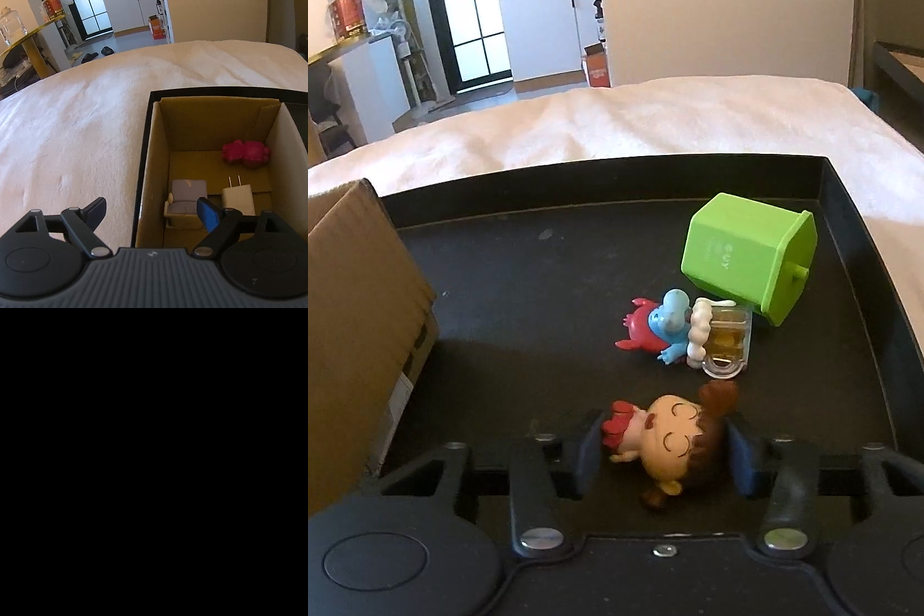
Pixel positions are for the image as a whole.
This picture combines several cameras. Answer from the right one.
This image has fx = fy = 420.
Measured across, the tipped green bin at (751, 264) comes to 5.9 centimeters.
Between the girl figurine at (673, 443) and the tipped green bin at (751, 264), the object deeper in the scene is the tipped green bin.
